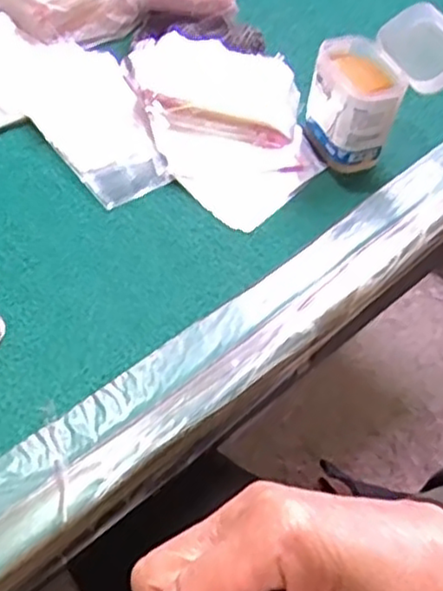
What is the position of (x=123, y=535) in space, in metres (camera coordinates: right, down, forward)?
(-0.069, 0.168, 0.491)

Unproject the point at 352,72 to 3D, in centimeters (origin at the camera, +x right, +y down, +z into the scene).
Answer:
(9.0, -15.4, 47.5)

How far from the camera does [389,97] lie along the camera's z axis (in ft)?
1.493

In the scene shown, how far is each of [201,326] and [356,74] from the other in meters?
0.212

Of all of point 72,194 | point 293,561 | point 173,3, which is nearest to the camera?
point 293,561

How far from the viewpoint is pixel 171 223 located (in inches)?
17.61

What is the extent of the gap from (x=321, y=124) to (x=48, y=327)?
0.244 m

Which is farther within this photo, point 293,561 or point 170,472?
point 170,472

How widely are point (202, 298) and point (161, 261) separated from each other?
36 mm

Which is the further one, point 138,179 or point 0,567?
point 138,179

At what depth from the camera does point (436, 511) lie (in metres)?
0.240

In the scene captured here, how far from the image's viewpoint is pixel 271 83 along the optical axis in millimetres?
532

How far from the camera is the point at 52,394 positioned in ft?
1.186

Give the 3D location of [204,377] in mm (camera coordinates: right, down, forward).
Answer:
(-10, 44, 381)

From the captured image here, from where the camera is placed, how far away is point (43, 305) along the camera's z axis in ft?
1.301

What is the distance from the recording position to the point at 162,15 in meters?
0.566

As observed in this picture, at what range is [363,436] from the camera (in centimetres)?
101.5

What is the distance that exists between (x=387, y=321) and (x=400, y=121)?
2.190ft

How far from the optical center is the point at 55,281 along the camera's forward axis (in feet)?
1.341

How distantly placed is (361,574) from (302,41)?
49.1 cm

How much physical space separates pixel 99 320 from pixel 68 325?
0.018m

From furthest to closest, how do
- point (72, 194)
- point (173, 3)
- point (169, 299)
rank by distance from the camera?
1. point (173, 3)
2. point (72, 194)
3. point (169, 299)

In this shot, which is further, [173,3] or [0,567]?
[173,3]
